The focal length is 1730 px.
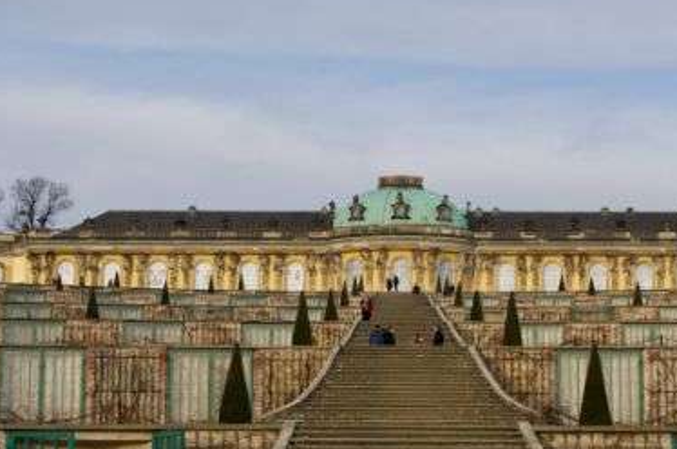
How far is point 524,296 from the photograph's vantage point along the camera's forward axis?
76448mm

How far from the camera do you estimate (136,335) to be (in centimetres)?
4198

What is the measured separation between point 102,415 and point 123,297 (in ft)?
114

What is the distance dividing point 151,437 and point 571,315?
96.8 feet

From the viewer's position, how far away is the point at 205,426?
2663cm

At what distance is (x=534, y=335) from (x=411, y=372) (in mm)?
8587

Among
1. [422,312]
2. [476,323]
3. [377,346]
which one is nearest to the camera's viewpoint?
[377,346]

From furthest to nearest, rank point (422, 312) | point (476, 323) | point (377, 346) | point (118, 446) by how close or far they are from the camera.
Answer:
point (422, 312) > point (476, 323) > point (377, 346) > point (118, 446)

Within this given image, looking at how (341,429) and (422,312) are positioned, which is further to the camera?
(422,312)

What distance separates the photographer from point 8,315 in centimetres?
4983

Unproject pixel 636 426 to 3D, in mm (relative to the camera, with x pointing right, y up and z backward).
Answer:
(4574, -3102, -26373)

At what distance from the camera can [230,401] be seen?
97.4 feet

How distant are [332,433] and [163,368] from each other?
254 inches

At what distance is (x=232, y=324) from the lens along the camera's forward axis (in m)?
41.8

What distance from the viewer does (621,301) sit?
66.3 m

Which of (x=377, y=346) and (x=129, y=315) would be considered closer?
(x=377, y=346)

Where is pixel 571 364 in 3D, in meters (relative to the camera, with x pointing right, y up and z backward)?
(4.53, -2.73, -33.46)

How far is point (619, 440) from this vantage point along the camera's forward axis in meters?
26.5

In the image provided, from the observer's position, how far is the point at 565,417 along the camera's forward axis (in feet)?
108

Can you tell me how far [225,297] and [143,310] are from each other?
563 inches

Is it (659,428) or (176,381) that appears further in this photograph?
(176,381)

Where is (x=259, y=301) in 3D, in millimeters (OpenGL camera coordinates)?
(-2947, -2886, -64828)

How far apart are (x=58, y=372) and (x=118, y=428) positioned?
818cm
